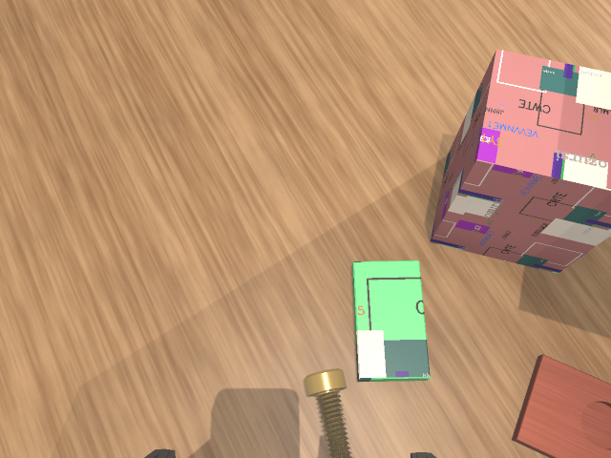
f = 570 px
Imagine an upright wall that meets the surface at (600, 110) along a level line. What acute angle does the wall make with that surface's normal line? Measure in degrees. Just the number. 0
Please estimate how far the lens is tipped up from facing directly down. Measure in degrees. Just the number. 22
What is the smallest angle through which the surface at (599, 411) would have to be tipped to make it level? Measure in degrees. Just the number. 0
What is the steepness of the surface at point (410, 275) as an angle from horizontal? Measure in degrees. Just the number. 0
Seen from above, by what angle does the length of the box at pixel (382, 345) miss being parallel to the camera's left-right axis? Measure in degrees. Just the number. 89
